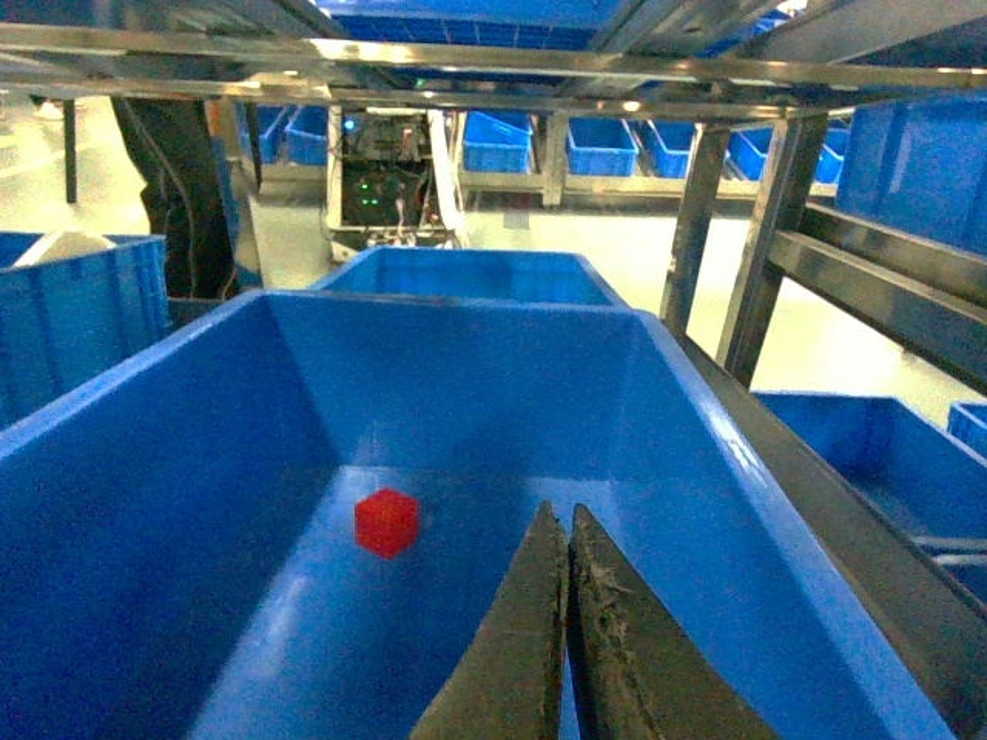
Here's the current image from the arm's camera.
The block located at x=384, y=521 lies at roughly 18.3 inches from the camera.
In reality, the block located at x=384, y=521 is 2.0 inches wide.
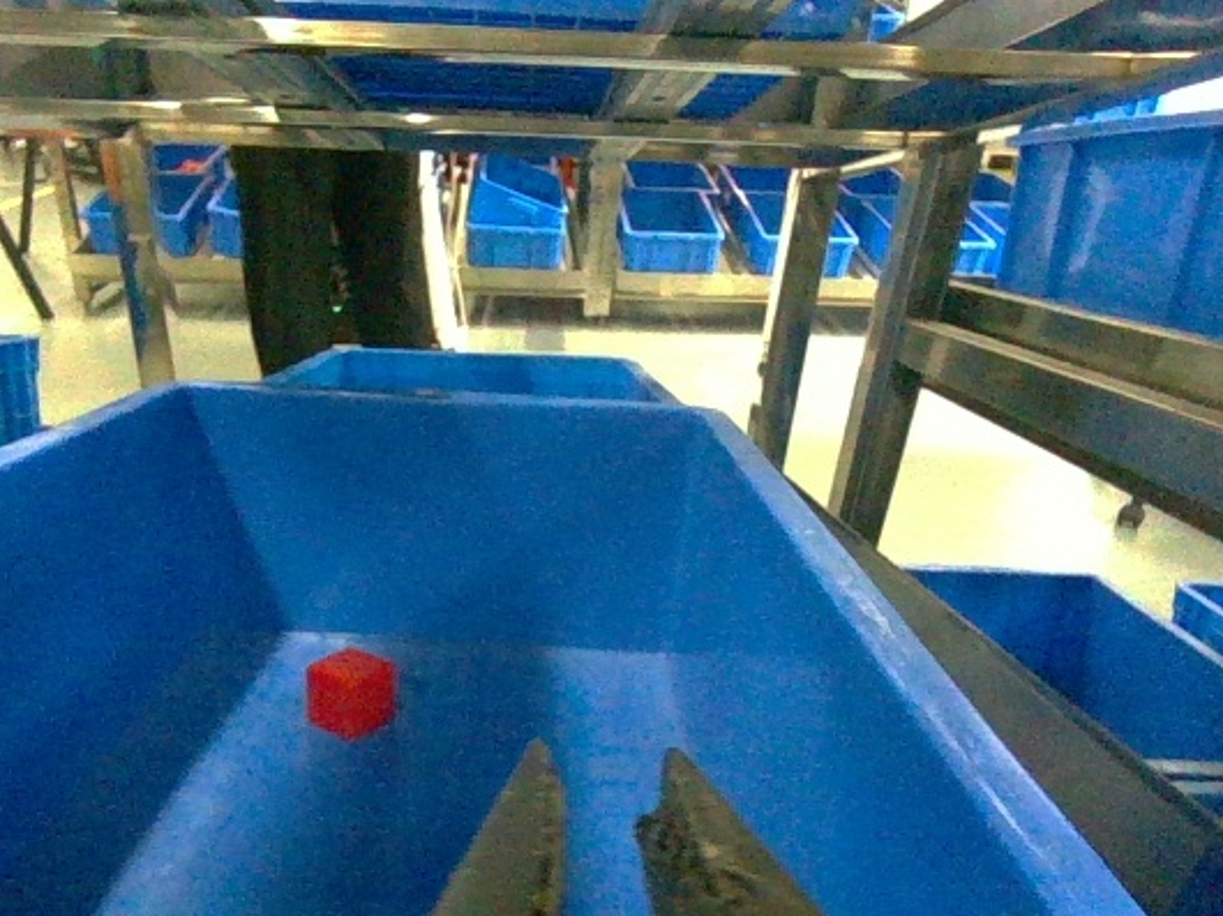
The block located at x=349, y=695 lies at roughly 19.9 inches from the camera.
